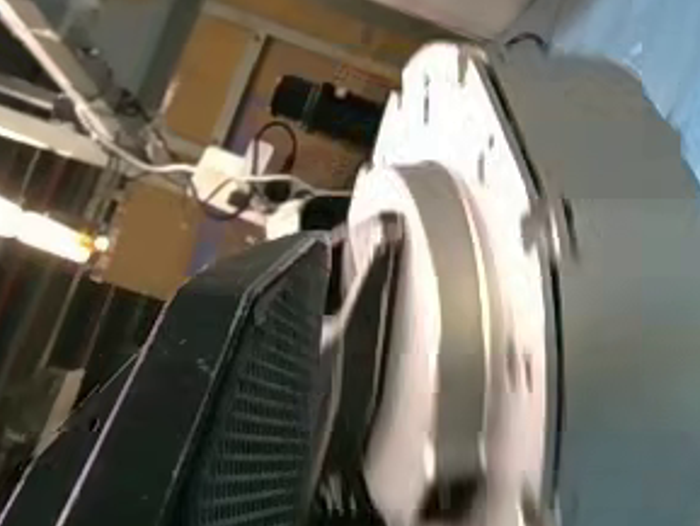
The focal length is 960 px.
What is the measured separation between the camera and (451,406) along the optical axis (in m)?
0.118

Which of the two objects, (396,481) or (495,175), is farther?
(396,481)

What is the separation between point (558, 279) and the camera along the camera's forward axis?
3.99 inches

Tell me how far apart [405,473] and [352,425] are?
0.025 metres

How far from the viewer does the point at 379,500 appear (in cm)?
14.7

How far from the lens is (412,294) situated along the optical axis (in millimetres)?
131

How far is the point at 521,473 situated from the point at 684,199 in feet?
0.122

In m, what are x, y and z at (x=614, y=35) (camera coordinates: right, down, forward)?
(0.189, -0.162, 0.657)

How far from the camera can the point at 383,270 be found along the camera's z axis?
0.468 feet

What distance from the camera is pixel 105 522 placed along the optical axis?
0.066m

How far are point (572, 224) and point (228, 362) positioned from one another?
0.150ft

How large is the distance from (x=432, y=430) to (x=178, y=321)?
0.154 ft

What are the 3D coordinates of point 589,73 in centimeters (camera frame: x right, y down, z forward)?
(3.2, -2.5, 12.5)

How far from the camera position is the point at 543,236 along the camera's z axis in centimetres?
10.4

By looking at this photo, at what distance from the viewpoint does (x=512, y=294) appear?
109 millimetres

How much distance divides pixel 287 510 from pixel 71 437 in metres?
0.025

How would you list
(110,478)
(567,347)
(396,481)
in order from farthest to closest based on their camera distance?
(396,481), (567,347), (110,478)

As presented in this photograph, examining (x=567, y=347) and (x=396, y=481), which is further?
(x=396, y=481)

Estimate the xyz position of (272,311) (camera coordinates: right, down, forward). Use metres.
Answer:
(-0.006, 0.004, 0.086)

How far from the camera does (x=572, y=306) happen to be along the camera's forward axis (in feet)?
0.331

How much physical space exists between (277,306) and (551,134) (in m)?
0.044

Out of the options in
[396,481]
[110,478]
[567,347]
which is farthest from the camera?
[396,481]
